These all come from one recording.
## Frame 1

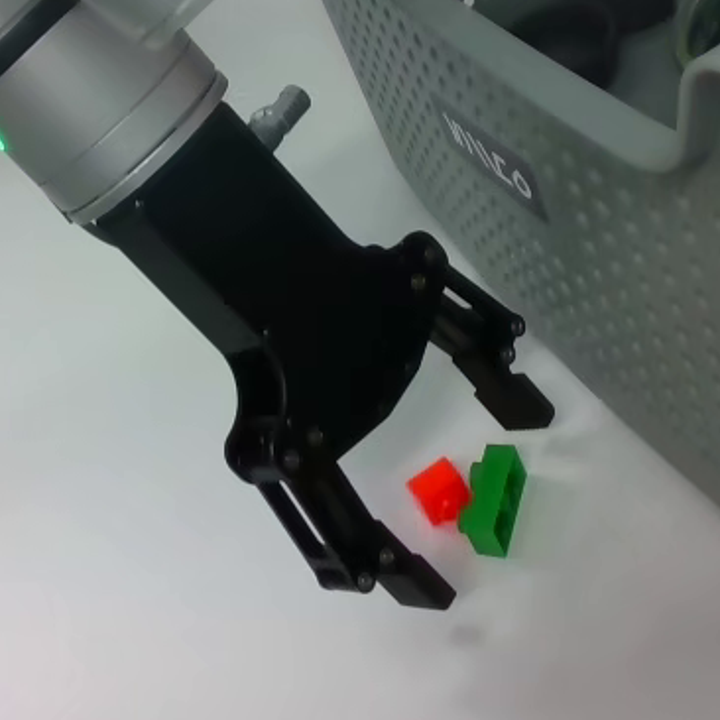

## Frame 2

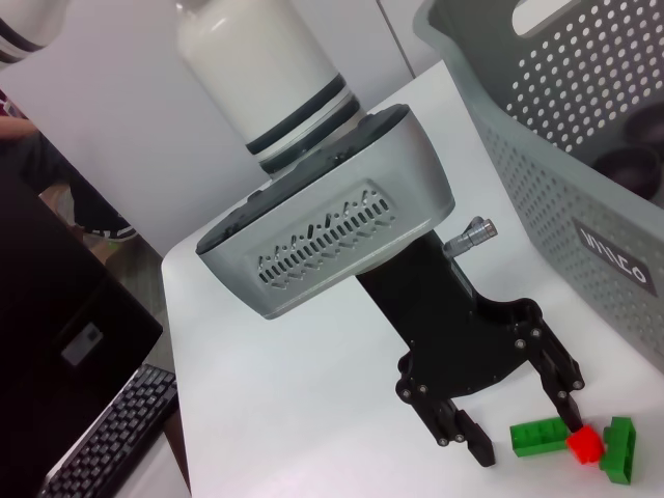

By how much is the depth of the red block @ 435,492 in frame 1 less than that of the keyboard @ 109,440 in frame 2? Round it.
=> 48 cm
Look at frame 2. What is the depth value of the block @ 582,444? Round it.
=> About 34 cm
